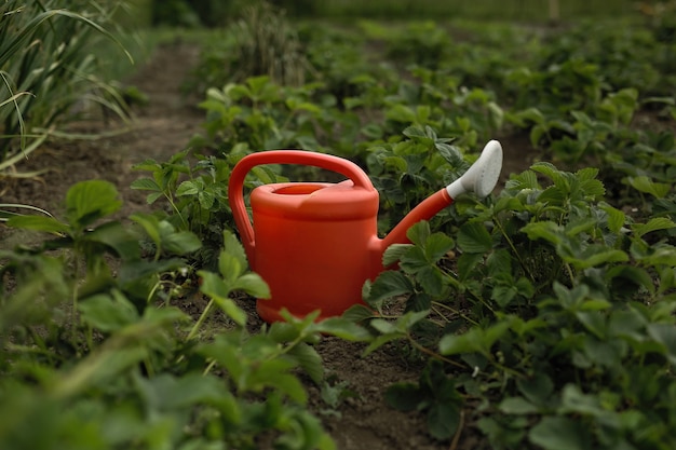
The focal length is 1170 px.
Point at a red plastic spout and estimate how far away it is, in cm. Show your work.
Pixel: (416, 217)
Edges: (379, 249), (447, 192)
Span in pixels = sqrt((447 - 379)^2 + (249 - 192)^2) = 89 px
Actual span: about 12.6 cm
Depth = focal length * actual span / span in pixels = 1170 * 12.6 / 89 = 165.6 cm
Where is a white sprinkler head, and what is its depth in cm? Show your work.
Pixel: (480, 173)
Edges: (455, 198), (501, 146)
Span in pixels = sqrt((501 - 455)^2 + (198 - 146)^2) = 69 px
Actual span: about 9.4 cm
Depth = focal length * actual span / span in pixels = 1170 * 9.4 / 69 = 159.4 cm
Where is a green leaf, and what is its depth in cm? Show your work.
Pixel: (39, 223)
Edges: (8, 220), (69, 228)
Span in pixels = sqrt((69 - 8)^2 + (228 - 220)^2) = 62 px
Actual span: about 7.7 cm
Depth = focal length * actual span / span in pixels = 1170 * 7.7 / 62 = 145.3 cm
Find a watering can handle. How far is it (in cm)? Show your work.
Pixel: (282, 159)
Edges: (229, 201), (348, 160)
Span in pixels = sqrt((348 - 229)^2 + (201 - 160)^2) = 126 px
Actual span: about 17.9 cm
Depth = focal length * actual span / span in pixels = 1170 * 17.9 / 126 = 166.2 cm
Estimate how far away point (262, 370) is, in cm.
133.3
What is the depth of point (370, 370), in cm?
161.4
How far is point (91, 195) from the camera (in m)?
1.39
